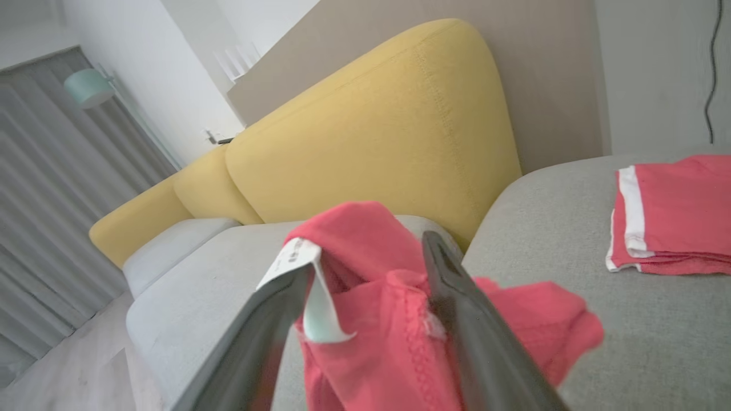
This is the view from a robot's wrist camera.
As for the yellow backrest at column 370, row 126 and the point at column 131, row 397, the farther away is the point at column 131, row 397.
As for the point at column 211, row 85 and the point at column 449, row 142, the farther away is the point at column 211, row 85.
As for the point at column 183, row 84 and the point at column 73, row 139, the farther away is the point at column 73, row 139.
The point at column 429, row 148 has a depth from the camera of 22 inches.
A straight line from the yellow backrest at column 370, row 126 to the point at column 429, row 148 would be 6 inches long.
